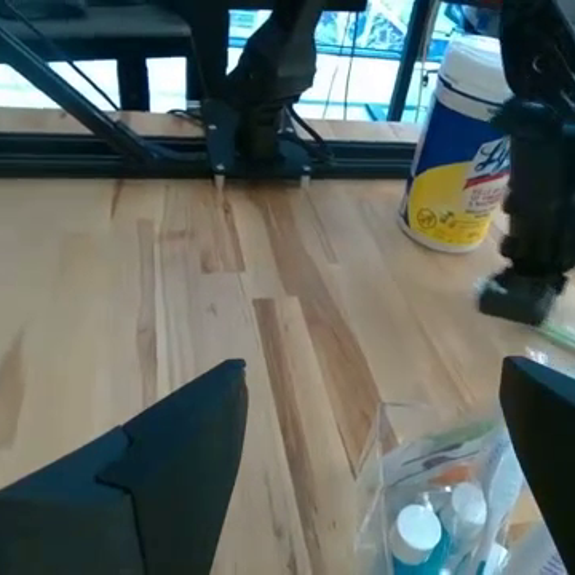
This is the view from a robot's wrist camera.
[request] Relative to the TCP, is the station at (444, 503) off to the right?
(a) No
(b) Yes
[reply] (b) Yes
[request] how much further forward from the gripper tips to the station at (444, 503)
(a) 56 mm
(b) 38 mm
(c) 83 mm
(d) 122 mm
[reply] (d) 122 mm
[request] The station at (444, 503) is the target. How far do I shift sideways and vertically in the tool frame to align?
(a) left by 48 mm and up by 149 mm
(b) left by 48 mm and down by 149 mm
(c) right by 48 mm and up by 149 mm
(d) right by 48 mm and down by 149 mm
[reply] (d) right by 48 mm and down by 149 mm
